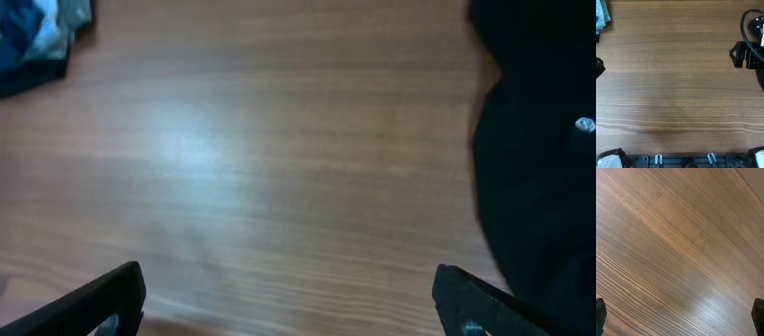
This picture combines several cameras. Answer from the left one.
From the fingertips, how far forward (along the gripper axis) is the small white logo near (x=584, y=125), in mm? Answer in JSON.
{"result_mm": 278}
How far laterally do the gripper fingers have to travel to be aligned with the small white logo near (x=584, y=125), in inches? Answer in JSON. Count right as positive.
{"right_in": 13.5}
